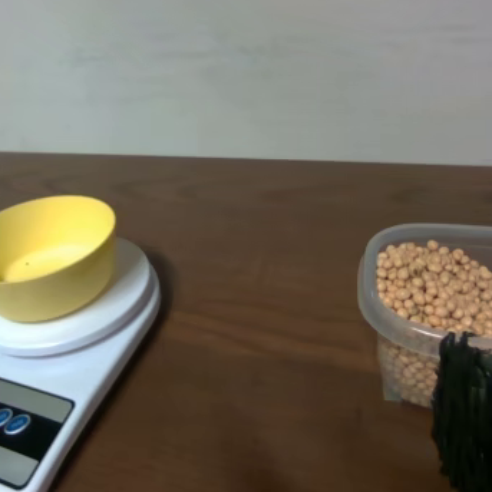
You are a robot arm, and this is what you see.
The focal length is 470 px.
[request] How far should the hand move laterally to line up with the bowl near (32,260)? A rough figure will do.
[reply] 13 cm to the left.
[request] how should the end effector move to reach the blue button near (0,418), relative to itself
A rough figure will do.
[reply] 12 cm to the left / 15 cm down / 13 cm forward.
[request] How far to go forward till I'm level with the bowl near (32,260)? A rough figure will do.
[reply] 26 cm.
